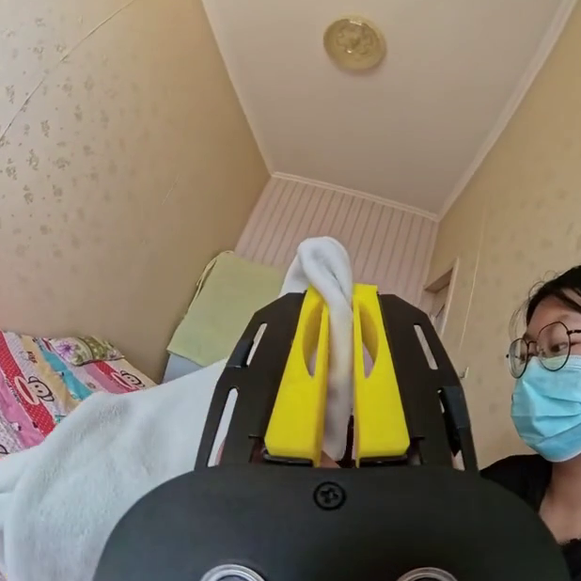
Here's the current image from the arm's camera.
So how far away from us is point (399, 444) in this picture?
[A] 0.10 metres
[B] 0.06 metres
Answer: [B] 0.06 metres
Based on this photo, what's the distance between point (127, 227) and point (180, 97)?
[A] 0.57 metres
[B] 0.33 metres
[C] 0.99 metres
Answer: [C] 0.99 metres
How much larger is the depth of point (287, 189) than that of point (164, 270)?
[A] 1.69 metres
[B] 1.04 metres
[C] 2.74 metres
Answer: [B] 1.04 metres
For this image, determine the depth of point (127, 227).
[A] 0.97 metres
[B] 1.69 metres
[C] 0.56 metres
Answer: [B] 1.69 metres
Report the point-to-point distance between point (287, 189) and point (484, 440).
[A] 3.21 metres
[B] 2.06 metres
[C] 1.32 metres
[D] 5.01 metres
Answer: [A] 3.21 metres
